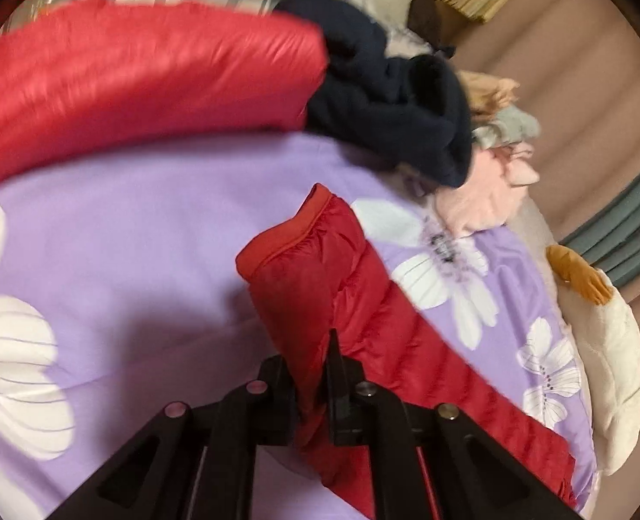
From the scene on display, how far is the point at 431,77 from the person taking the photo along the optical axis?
23.2cm

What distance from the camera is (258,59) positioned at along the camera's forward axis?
13.4 cm

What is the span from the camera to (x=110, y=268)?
0.130m

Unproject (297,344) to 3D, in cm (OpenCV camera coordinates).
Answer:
(-0.9, 3.2, 9.6)

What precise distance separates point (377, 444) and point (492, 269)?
0.395 m

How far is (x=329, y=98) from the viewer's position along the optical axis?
0.229 m

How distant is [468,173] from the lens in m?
0.240

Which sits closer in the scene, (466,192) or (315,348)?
(315,348)

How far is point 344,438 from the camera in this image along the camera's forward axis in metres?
0.065

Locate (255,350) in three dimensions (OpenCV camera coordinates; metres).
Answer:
(-0.039, 0.055, 0.150)

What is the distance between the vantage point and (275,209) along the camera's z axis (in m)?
0.210

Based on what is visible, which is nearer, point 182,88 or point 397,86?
point 182,88

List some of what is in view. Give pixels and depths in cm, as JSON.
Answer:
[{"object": "purple floral sheet", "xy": [142, 247], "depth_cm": 14.6}]

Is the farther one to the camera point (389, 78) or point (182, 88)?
point (389, 78)

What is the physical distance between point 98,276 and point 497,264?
0.489 metres

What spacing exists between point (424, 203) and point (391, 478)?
1.100 feet

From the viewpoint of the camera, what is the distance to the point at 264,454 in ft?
0.385

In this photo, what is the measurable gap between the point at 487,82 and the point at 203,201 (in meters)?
0.421
